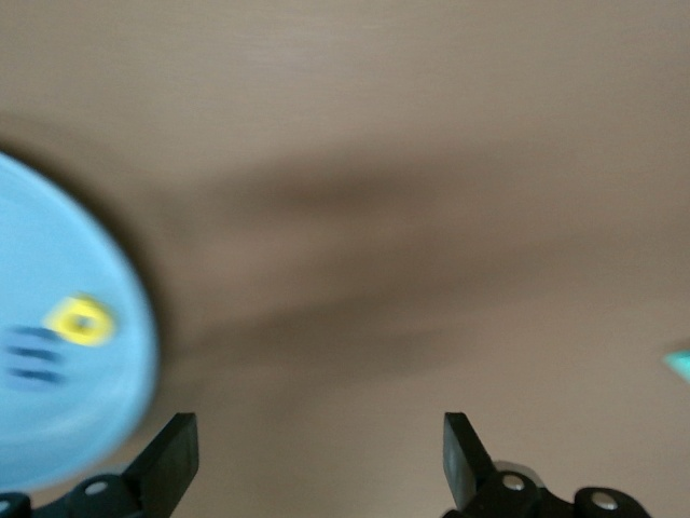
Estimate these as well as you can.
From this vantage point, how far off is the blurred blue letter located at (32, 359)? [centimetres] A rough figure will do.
The blurred blue letter located at (32, 359) sits about 23 cm away.
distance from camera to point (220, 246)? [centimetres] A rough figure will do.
Approximately 22 cm.
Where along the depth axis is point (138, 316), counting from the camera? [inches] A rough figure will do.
Somewhere near 8 in.
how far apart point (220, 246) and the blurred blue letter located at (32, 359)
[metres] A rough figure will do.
Looks like 0.12 m.
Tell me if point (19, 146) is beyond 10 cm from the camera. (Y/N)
Y.
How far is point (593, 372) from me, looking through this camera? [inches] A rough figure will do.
The camera is 11 in from point (593, 372).
